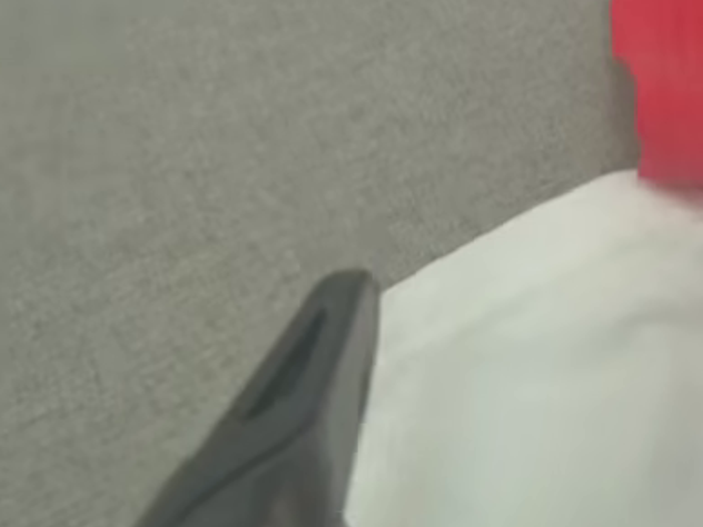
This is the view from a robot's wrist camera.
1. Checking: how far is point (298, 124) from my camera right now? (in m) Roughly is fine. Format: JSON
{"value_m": 0.25}
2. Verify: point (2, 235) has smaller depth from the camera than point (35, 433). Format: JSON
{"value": false}
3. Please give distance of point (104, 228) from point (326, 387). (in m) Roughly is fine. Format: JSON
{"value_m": 0.16}
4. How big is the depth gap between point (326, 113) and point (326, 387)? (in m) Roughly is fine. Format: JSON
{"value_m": 0.16}
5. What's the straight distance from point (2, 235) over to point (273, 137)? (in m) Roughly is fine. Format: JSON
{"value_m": 0.07}
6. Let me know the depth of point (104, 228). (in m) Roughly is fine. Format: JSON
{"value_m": 0.24}
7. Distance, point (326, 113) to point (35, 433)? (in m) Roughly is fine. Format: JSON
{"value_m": 0.10}
